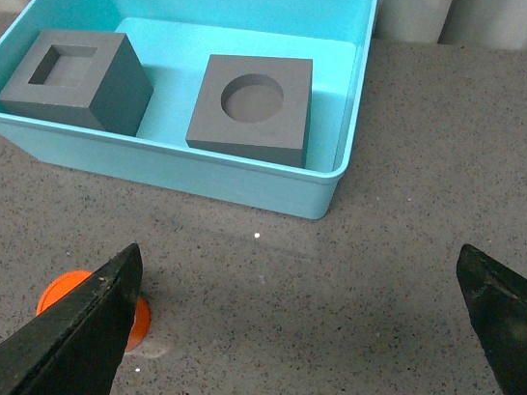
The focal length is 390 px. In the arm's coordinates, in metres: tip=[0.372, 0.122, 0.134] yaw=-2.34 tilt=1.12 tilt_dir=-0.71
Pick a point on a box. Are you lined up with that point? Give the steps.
Box: at (187, 1)
Spot straight below the gripper: (303, 363)
Gap right in the picture ~ -0.113 m
Gap up in the picture ~ 0.372 m
Picture right, in the arm's axes = (cos(yaw), sin(yaw)) = (cos(-2.34), sin(-2.34)) = (-0.696, -0.718)
Picture up, in the arm's axes = (-sin(yaw), cos(yaw)) = (0.718, -0.696)
Move = gap right * picture right + gap up * picture up = -0.113 * (-0.696, -0.718) + 0.372 * (0.718, -0.696) = (0.346, -0.178) m
Target = tip + move = (0.372, 0.122) + (0.346, -0.178) = (0.718, -0.056) m
Distance to move = sqrt(0.346**2 + (-0.178)**2) = 0.389 m
Lined up (within 0.02 m)? 0.389 >= 0.02, so no
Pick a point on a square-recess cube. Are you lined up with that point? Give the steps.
Square-recess cube: at (80, 78)
Spot straight below the gripper: (303, 363)
Gap right in the picture ~ -0.191 m
Gap up in the picture ~ 0.226 m
Picture right, in the arm's axes = (cos(yaw), sin(yaw)) = (cos(-2.34), sin(-2.34)) = (-0.696, -0.718)
Picture up, in the arm's axes = (-sin(yaw), cos(yaw)) = (0.718, -0.696)
Move = gap right * picture right + gap up * picture up = -0.191 * (-0.696, -0.718) + 0.226 * (0.718, -0.696) = (0.295, -0.020) m
Target = tip + move = (0.372, 0.122) + (0.295, -0.020) = (0.667, 0.102) m
Distance to move = sqrt(0.295**2 + (-0.020)**2) = 0.296 m
Lined up (within 0.02 m)? 0.296 >= 0.02, so no
